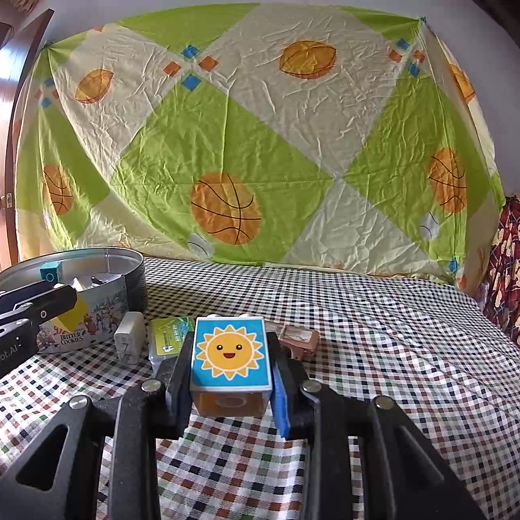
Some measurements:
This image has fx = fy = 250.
If two balls were rolled at equal speed straight from the camera, one to the green packet @ (167, 333) and one to the sun-picture block @ (231, 381), which object would be hit first, the sun-picture block @ (231, 381) or the green packet @ (167, 333)?
(A) the green packet
(B) the sun-picture block
=> B
Would cropping away the left half of the photo leave the green packet @ (167, 333) in it?
(A) no
(B) yes
=> A
In a camera frame with z pointing forward, is the z-offset from the green packet @ (167, 333) to the sun-picture block @ (231, 381) negative or positive?
(A) positive
(B) negative
=> B
